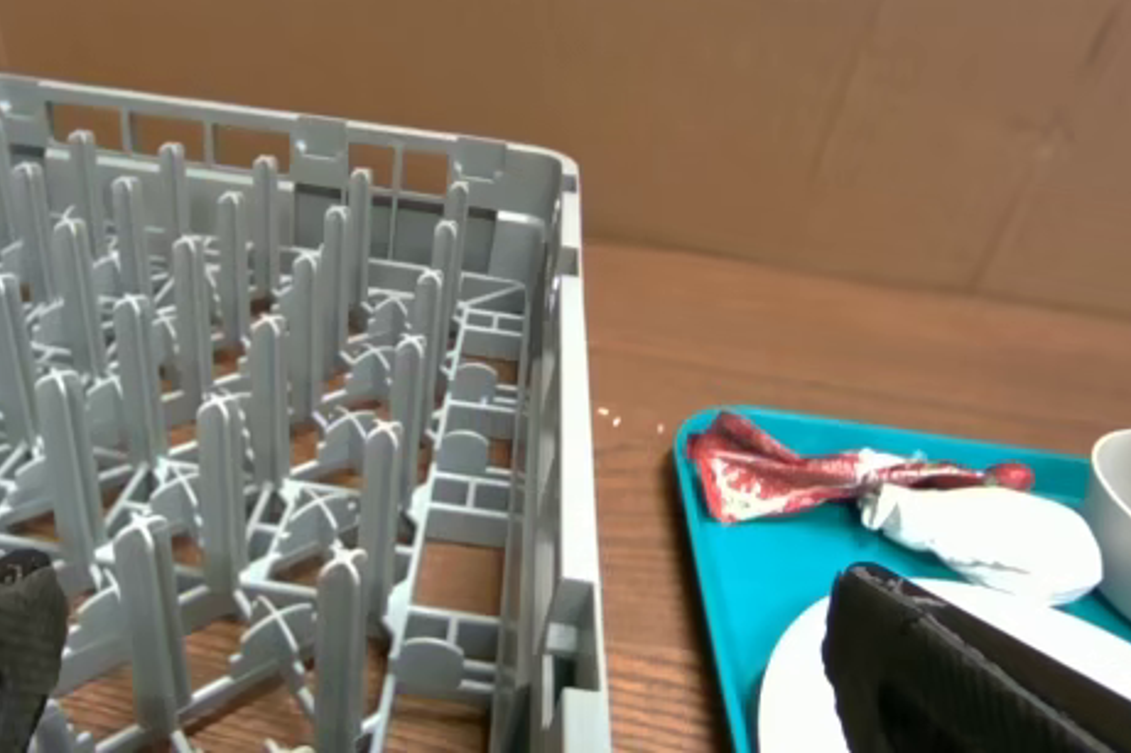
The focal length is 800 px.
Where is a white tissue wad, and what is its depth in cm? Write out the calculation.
Position in the image: (1012, 540)
Opposite edges: (970, 580), (995, 487)
Span in pixels = sqrt((995 - 970)**2 + (580 - 487)**2) = 96 px
Physical span ~ 3.9 cm
Distance = focal length * physical span / span in pixels = 800 * 3.9 / 96 = 32.5 cm
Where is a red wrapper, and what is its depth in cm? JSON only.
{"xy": [759, 481], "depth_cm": 35.6}
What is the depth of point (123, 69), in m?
0.60
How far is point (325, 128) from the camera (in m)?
0.45
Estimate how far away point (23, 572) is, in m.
0.09
